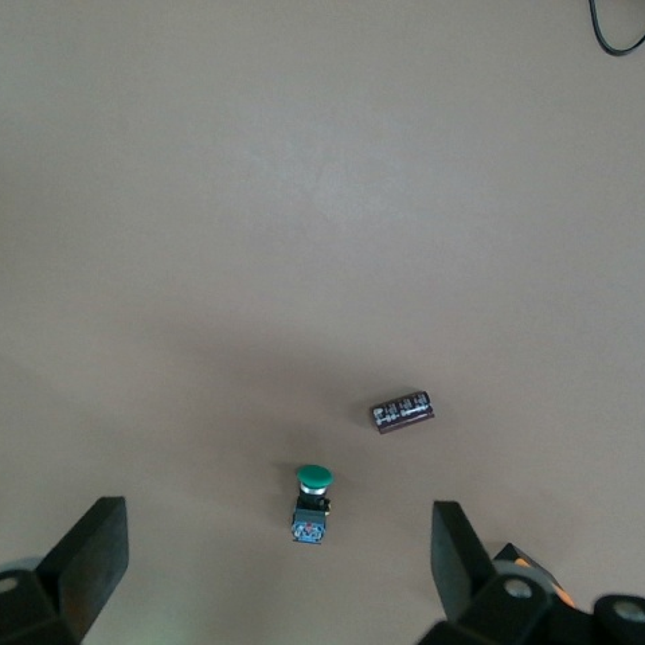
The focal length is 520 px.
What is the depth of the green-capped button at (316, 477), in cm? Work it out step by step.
True size ≈ 3.8 cm
Opposite edges: (297, 477), (332, 477)
Size in the image = 332 − 297 = 35 px
Distance from the camera = focal length × true size / size in the image = 520 × 3.8 / 35 = 56.5 cm
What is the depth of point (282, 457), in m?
0.585
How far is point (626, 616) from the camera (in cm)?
9.4
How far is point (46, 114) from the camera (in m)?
0.538
